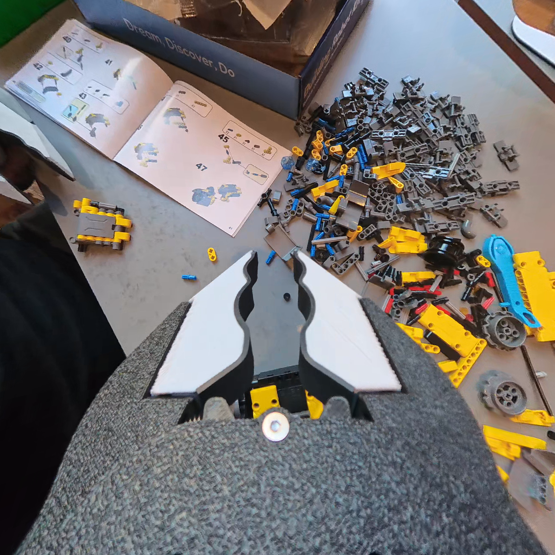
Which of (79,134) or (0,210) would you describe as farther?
(0,210)

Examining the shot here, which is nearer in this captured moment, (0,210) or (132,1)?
(132,1)

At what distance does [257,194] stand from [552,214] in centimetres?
33.3

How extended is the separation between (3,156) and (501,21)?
0.629 m

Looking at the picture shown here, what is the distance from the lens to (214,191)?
276mm

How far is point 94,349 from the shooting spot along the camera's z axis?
29.9cm

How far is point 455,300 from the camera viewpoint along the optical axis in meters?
0.250

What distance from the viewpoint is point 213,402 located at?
0.059 meters

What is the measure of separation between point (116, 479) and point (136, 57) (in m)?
0.412

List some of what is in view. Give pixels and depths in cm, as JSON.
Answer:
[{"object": "blue box", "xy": [210, 60], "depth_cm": 26.5}]

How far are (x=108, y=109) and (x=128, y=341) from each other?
27.5cm

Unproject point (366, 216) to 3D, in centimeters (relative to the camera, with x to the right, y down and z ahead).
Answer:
(10.0, -6.8, 26.2)

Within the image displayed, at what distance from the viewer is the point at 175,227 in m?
0.272

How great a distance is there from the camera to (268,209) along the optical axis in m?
0.273

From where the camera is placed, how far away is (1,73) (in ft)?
1.018

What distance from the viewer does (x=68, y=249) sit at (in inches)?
13.82

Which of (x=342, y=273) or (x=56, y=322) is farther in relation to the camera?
(x=56, y=322)

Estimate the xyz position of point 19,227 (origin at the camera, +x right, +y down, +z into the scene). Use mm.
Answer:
(-400, -77, 360)
